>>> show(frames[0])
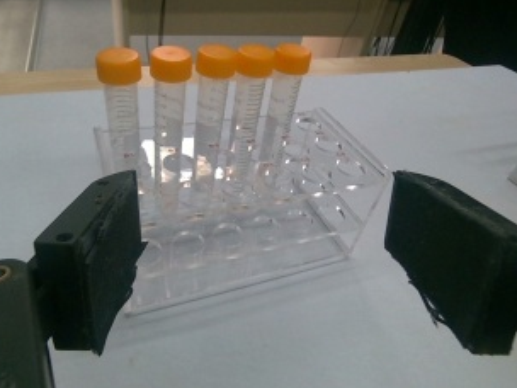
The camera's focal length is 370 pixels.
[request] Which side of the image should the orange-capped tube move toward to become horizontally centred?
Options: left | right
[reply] right
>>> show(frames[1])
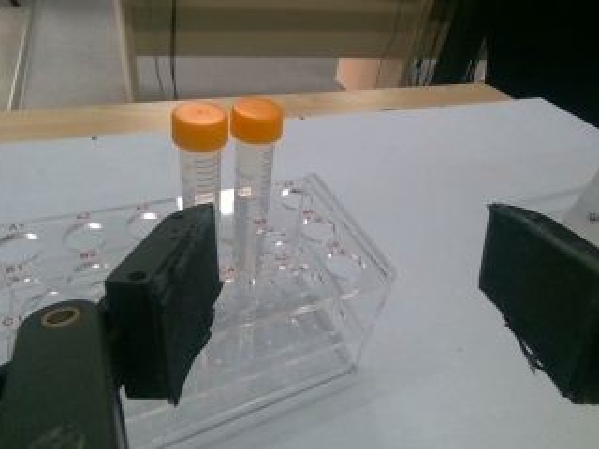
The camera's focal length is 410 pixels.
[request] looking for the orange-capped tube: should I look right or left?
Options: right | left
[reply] left
